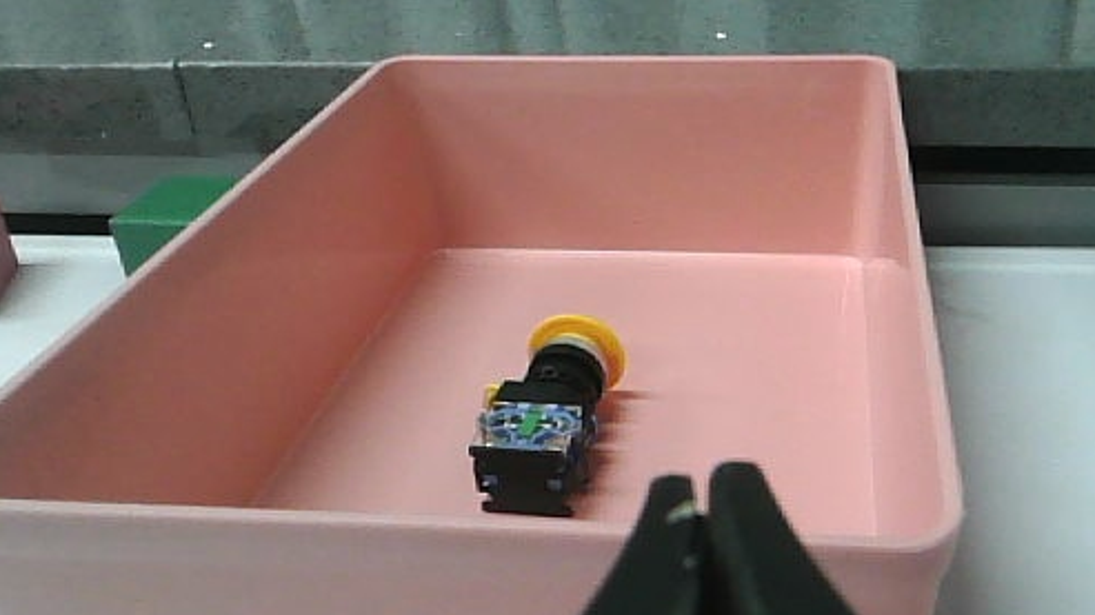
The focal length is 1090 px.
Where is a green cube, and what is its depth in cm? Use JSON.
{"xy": [174, 200], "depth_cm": 51.2}
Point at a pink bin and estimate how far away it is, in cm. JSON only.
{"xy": [256, 580], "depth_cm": 24.5}
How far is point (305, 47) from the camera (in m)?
0.556
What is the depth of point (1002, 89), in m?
0.502
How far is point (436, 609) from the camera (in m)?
0.244
